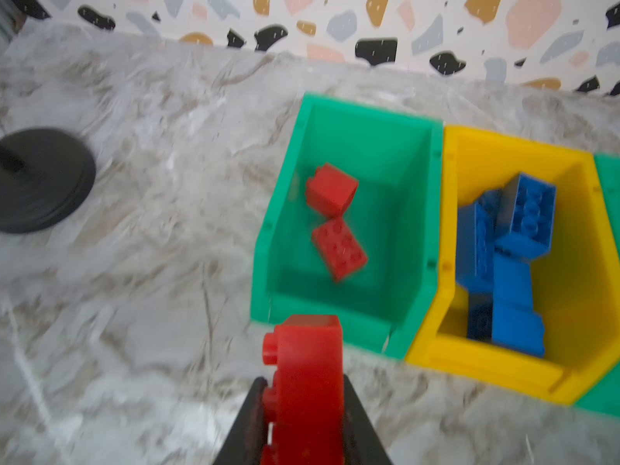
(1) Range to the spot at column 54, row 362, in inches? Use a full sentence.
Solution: The estimated depth of the spot at column 54, row 362 from the camera is 8.0 inches.
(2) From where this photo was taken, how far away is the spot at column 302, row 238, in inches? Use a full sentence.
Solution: The distance between the lens and the spot at column 302, row 238 is 10.2 inches.
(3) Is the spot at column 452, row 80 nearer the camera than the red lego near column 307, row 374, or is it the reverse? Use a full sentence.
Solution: From the camera's viewpoint, the closer of the spot at column 452, row 80 and the red lego near column 307, row 374 is the red lego near column 307, row 374.
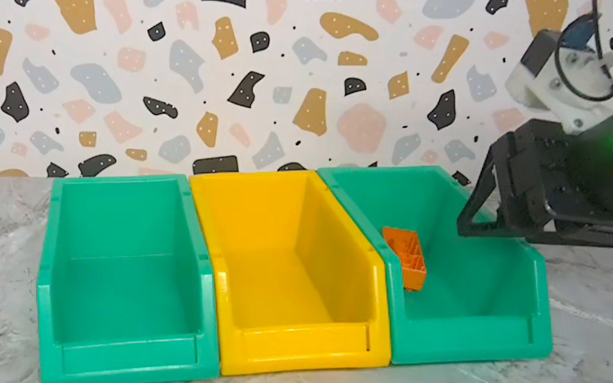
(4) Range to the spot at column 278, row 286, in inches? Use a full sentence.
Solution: The estimated depth of the spot at column 278, row 286 from the camera is 18.8 inches.
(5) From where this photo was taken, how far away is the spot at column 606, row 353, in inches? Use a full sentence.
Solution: The distance between the lens and the spot at column 606, row 353 is 19.6 inches.
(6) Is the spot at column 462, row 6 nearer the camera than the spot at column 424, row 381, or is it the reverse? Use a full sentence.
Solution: From the camera's viewpoint, the closer of the spot at column 462, row 6 and the spot at column 424, row 381 is the spot at column 424, row 381.
